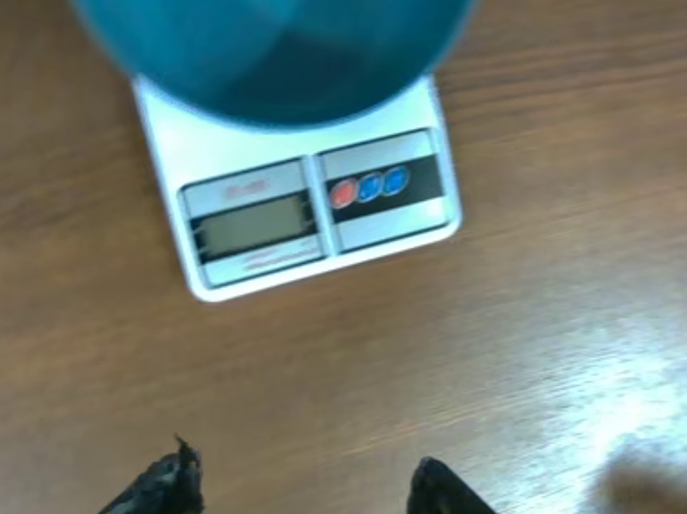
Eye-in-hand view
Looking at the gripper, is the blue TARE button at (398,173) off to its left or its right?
right

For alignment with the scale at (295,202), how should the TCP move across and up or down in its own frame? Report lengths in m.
left: 0.01, then down: 0.03

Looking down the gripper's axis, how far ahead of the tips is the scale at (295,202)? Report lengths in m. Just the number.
0.23

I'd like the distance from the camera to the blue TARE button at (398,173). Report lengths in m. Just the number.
0.32

